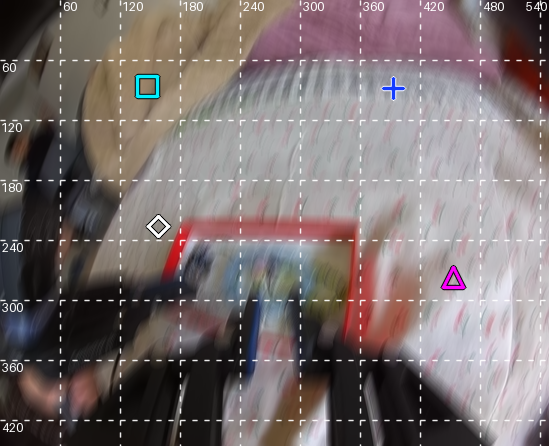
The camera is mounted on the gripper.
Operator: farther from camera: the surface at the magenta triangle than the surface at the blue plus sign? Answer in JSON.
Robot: {"value": false}
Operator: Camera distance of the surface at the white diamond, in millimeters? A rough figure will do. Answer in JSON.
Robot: {"value_mm": 314}
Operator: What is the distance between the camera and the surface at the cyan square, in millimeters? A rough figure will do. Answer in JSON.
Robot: {"value_mm": 468}
